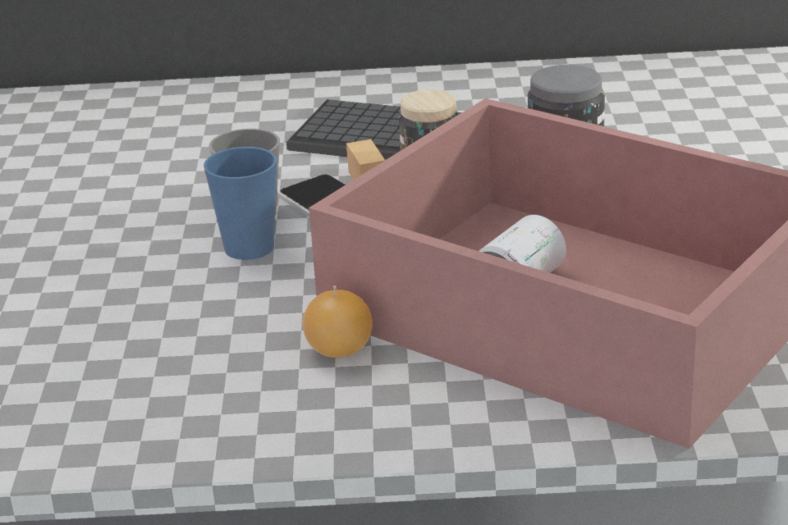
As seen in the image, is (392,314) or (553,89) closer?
(392,314)

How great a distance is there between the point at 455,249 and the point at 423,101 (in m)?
0.355

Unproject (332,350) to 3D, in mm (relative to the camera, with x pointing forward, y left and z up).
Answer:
(1399, 57, -81)

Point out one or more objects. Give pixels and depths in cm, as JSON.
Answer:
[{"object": "cup", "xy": [244, 199], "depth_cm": 155.4}]

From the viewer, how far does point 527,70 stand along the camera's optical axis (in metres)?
2.015

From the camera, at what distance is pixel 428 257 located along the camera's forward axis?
1.365 m

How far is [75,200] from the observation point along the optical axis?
174.0 cm

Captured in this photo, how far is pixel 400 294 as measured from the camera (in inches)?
55.41

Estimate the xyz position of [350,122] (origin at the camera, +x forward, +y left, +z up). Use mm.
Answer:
(1852, 53, 170)

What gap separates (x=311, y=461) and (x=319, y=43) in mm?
886

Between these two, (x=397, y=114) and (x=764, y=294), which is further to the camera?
(x=397, y=114)

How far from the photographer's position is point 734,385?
52.16 inches

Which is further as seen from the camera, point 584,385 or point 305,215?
point 305,215

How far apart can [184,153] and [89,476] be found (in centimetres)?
63.6

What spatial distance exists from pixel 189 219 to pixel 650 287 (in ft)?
1.699

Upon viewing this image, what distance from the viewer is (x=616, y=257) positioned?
1558mm

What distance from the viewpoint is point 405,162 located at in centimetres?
152.1

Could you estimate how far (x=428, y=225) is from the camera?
1.587 metres
